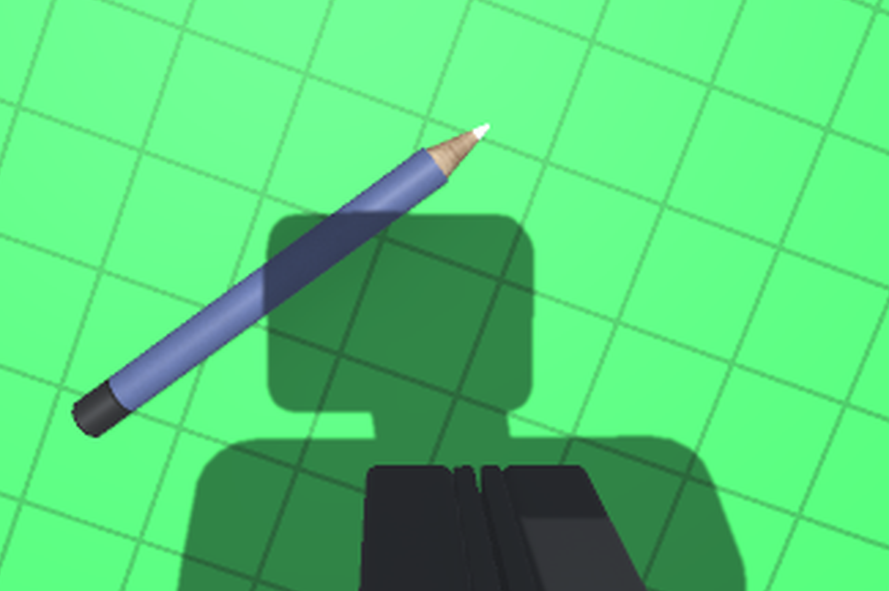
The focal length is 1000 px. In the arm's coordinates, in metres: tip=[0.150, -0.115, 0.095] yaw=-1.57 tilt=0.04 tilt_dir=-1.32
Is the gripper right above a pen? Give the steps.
Pen: at (272, 283)
Where the gripper would land: (413, 316)
Gap right in the image ≈ -0.034 m
Gap up in the image ≈ 0.010 m
Image right, in the arm's axes = (cos(yaw), sin(yaw)) = (cos(-1.57), sin(-1.57)) = (0.001, -1.000)
Image up, in the arm's axes = (-sin(yaw), cos(yaw)) = (1.000, 0.001)
Move = gap right × image right + gap up × image up = -0.034 × (0.001, -1.000) + 0.010 × (1.000, 0.001) = (0.010, 0.034) m
Target = tip + move = (0.150, -0.115) + (0.010, 0.034) = (0.160, -0.081) m
Distance to move = √(0.010² + 0.034²) = 0.035 m
Lined up (within 0.02 m)? 0.035 ≥ 0.02, so no
